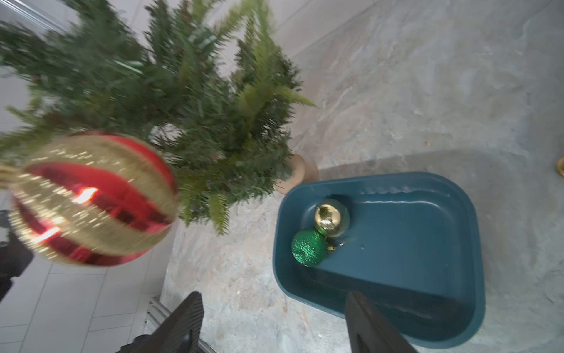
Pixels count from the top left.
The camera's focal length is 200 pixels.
larger camera distance the surface at <381, 163> or the surface at <272, 56> - The surface at <381, 163>
camera depth of the surface at <481, 45> - 10.7 inches
3D distance between the surface at <272, 56> and the surface at <291, 196> - 8.5 inches
the surface at <106, 306> to the surface at <381, 163> straight line - 35.7 inches
the surface at <106, 306> or the surface at <221, 278> in front - The surface at <221, 278>
the surface at <138, 169> z-depth - 4.5 inches
lens-to-surface at <291, 196> distance - 13.8 inches
